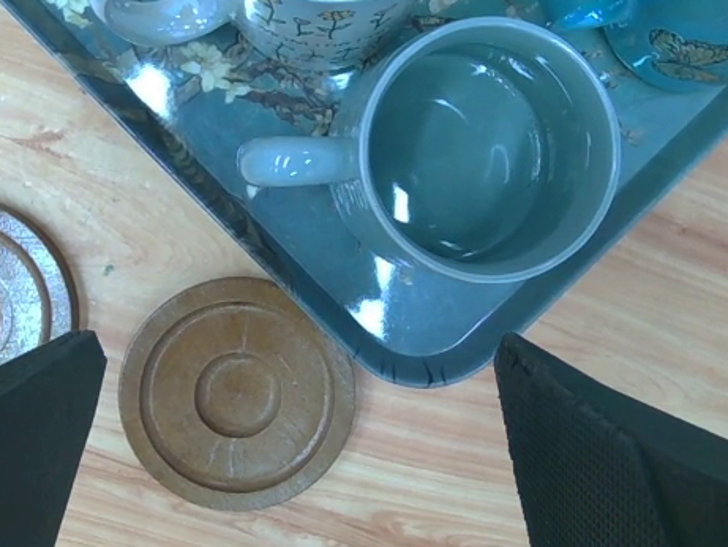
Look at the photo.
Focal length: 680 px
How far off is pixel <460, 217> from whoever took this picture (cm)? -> I'd say 31.8 centimeters.
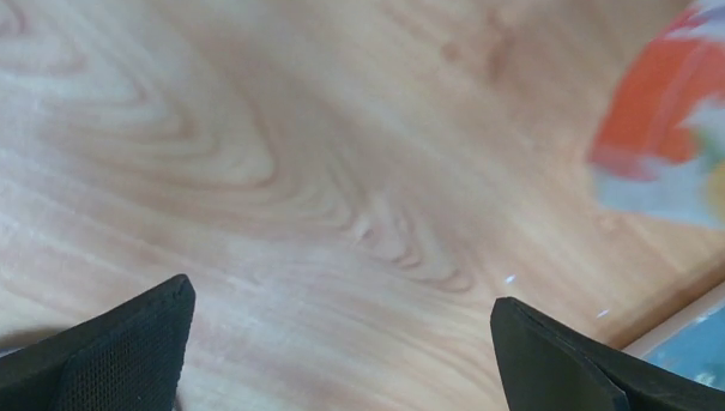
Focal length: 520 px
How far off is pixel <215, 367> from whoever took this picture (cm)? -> I'd say 19.3 centimeters.
